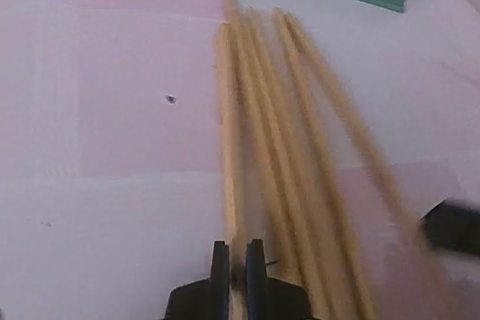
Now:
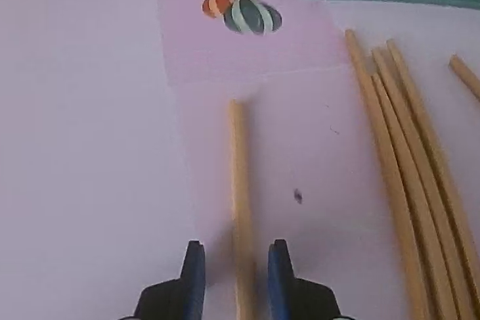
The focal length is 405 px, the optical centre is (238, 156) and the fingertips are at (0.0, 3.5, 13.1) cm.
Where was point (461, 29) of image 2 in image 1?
[346, 16]
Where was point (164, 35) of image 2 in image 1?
out of view
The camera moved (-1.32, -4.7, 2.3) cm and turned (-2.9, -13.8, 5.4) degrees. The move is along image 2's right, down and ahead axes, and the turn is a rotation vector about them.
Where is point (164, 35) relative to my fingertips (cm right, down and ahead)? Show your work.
In image 1: out of view, so can't triangulate
Depth ≈ 20.0 cm
Right of the camera ≈ -3.8 cm
Down from the camera ≈ -6.2 cm
From the fingertips = (right, down, depth) − fingertips = (-3.8, -6.2, 20.0) − (0.0, 3.5, 13.1) = (-3.8, -9.7, 6.9) cm
Would closing now pinch that exact spot? no
